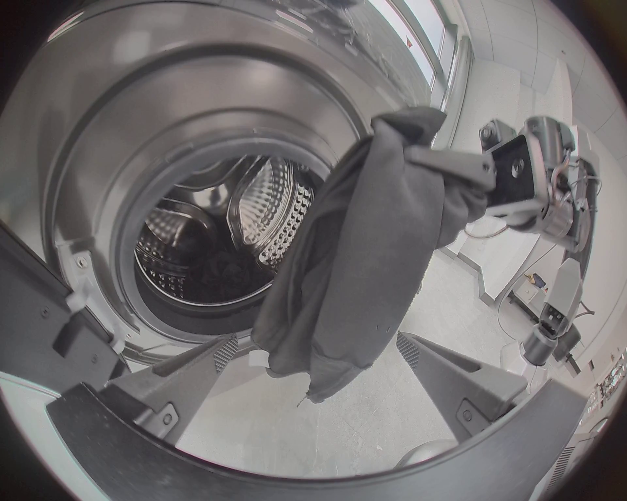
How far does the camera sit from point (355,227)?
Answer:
Estimated at 9.7 cm.
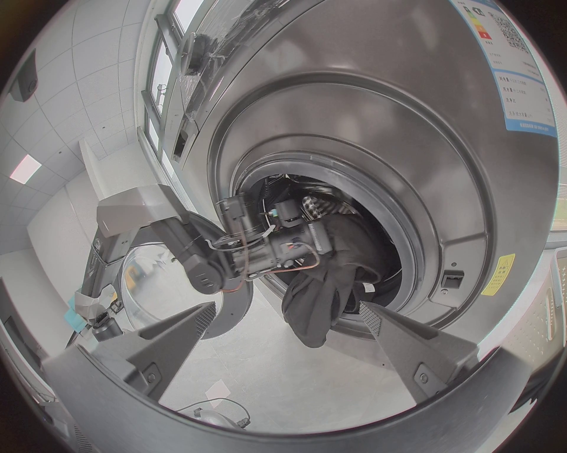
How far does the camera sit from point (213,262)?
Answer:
Estimated at 20.6 cm.
